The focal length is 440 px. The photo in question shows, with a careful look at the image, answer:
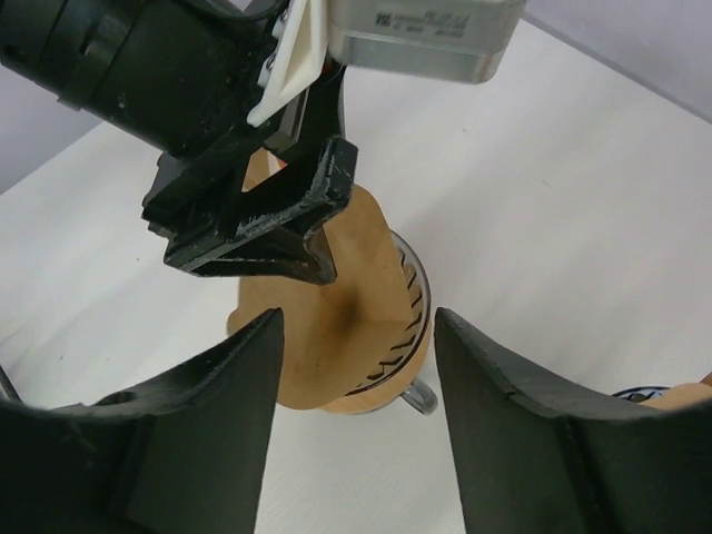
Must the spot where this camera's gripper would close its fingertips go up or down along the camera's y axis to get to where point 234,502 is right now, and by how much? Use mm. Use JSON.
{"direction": "down", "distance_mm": 33}

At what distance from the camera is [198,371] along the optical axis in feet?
0.30

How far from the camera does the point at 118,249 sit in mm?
468

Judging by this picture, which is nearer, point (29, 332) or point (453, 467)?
point (453, 467)

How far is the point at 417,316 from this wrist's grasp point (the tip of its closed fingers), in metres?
0.11

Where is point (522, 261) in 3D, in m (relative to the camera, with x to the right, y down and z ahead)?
(0.155, -0.007, 0.419)

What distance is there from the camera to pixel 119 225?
18.90 inches

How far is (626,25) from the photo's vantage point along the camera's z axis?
47.4 centimetres

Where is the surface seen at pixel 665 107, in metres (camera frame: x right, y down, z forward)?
(0.334, -0.178, 0.472)

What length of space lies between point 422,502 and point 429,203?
279mm

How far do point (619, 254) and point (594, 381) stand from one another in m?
0.13

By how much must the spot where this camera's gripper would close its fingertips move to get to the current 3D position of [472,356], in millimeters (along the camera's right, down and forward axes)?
(27, 3, -49)

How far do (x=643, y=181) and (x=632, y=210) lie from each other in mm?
38

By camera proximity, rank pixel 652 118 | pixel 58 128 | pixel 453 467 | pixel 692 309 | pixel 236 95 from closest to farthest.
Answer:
pixel 236 95 → pixel 453 467 → pixel 692 309 → pixel 652 118 → pixel 58 128

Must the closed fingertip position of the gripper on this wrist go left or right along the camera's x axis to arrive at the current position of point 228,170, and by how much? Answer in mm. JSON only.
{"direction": "left", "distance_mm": 45}

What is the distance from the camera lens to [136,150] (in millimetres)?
520

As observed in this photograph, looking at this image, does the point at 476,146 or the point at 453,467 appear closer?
the point at 453,467

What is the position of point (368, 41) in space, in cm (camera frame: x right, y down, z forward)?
(0.2, -6.8, 12.8)

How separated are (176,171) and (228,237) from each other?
0.096 feet

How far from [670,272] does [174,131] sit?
0.44m

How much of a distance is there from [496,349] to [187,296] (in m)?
0.39

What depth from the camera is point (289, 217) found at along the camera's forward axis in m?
0.14

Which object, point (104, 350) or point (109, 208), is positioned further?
point (109, 208)

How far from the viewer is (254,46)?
0.14m

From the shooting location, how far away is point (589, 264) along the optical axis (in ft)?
1.35

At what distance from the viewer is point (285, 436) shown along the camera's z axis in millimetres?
377

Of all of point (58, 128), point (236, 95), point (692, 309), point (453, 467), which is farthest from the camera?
point (58, 128)
